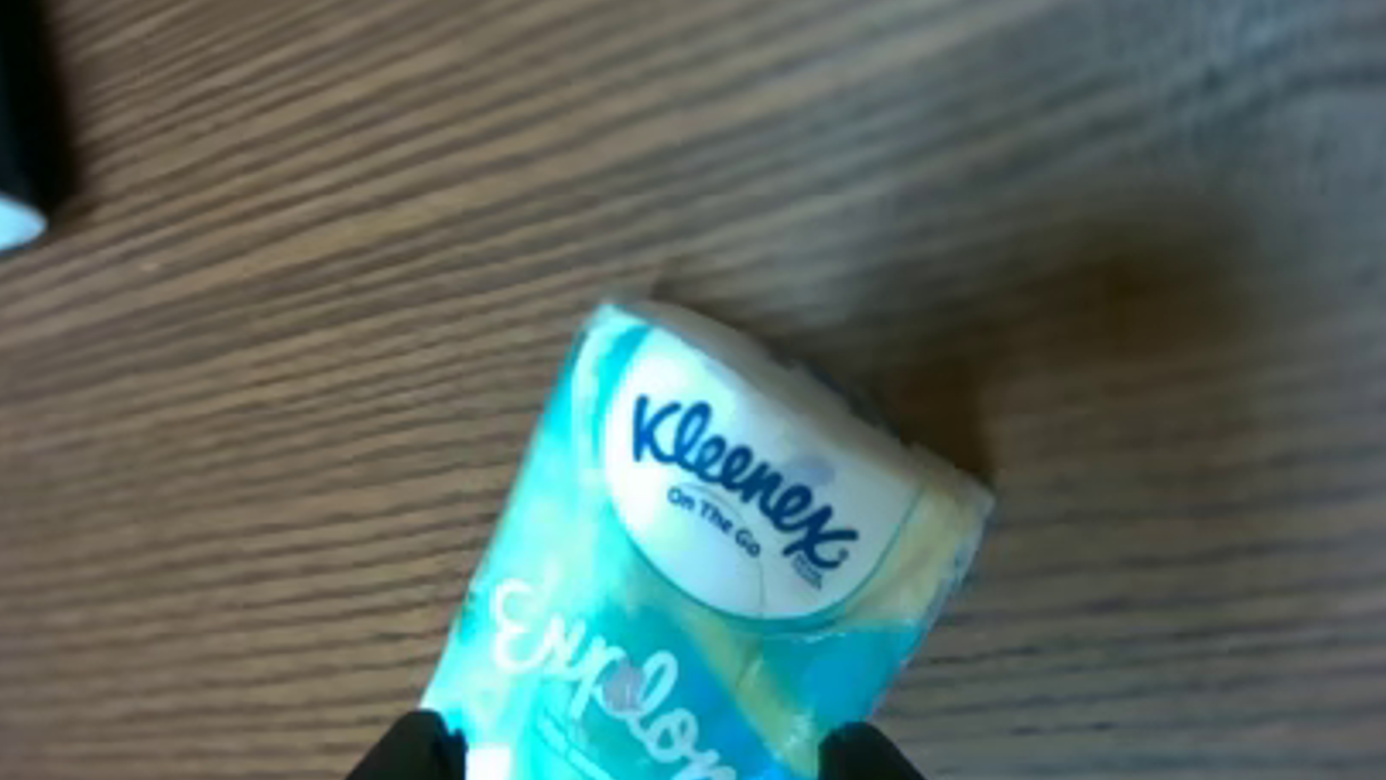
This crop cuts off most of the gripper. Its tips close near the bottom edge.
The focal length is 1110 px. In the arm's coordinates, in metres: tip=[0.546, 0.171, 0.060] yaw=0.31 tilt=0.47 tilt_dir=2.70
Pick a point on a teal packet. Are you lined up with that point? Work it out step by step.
Teal packet: at (723, 566)
Going straight down, the gripper lands at: (762, 655)
Gap right in the picture ≈ -0.005 m
Gap up in the picture ≈ 0.010 m
Picture right, in the arm's axes = (cos(yaw), sin(yaw)) = (cos(0.31), sin(0.31)) = (0.952, 0.305)
Picture up, in the arm's axes = (-sin(yaw), cos(yaw)) = (-0.305, 0.952)
Move = gap right × picture right + gap up × picture up = -0.005 × (0.952, 0.305) + 0.010 × (-0.305, 0.952) = (-0.008, 0.008) m
New position = tip + move = (0.546, 0.171) + (-0.008, 0.008) = (0.538, 0.179) m
Distance to move = √((-0.008)² + 0.008²) = 0.011 m
Lined up (within 0.02 m)? 0.011 < 0.02, so yes
